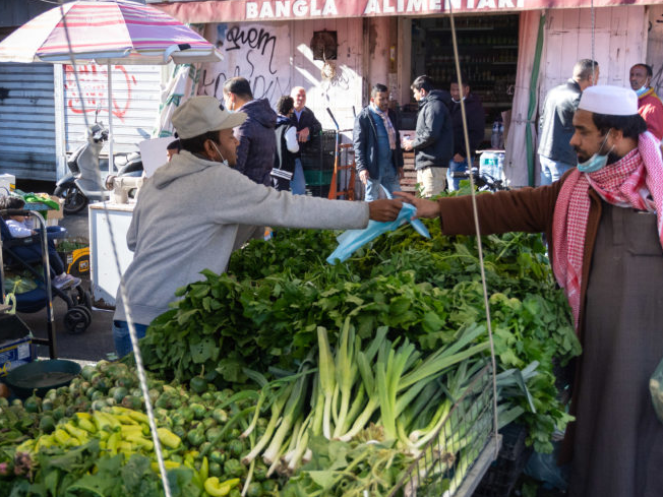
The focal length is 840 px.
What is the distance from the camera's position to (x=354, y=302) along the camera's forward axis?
118 inches

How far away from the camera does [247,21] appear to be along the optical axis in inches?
542

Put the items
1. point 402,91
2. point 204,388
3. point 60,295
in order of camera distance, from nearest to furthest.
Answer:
point 204,388
point 60,295
point 402,91

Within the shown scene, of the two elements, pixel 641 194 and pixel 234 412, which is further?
pixel 641 194

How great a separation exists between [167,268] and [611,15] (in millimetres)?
9423

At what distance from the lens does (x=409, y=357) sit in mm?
2878

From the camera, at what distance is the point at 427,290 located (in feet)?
10.8

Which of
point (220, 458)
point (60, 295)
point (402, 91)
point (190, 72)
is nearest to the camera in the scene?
point (220, 458)

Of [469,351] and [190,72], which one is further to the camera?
[190,72]

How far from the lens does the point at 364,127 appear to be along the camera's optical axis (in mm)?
10723

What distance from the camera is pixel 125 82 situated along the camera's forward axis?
50.5ft

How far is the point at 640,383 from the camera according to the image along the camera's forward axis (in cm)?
344

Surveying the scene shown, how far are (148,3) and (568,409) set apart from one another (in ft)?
38.7

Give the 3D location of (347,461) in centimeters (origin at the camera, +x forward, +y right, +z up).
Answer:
(235, 4, -60)

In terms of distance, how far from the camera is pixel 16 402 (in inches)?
122

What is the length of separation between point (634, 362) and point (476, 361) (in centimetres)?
95

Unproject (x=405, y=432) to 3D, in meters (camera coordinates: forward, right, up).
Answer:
(2.57, 0.23, -0.57)

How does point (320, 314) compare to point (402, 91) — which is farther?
point (402, 91)

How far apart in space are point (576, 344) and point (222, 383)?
144 centimetres

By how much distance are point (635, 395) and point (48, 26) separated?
6596 mm

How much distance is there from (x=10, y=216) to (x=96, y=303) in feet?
3.75

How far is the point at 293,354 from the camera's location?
9.82 feet

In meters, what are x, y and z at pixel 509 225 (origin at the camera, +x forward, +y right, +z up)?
(3.80, 0.81, 0.11)
